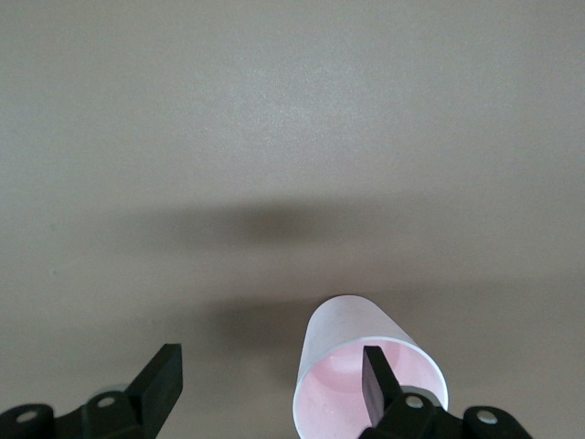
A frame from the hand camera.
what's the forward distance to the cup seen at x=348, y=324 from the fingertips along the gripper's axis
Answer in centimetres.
That'd be 2.0 cm.
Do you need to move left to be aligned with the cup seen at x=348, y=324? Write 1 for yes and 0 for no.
0
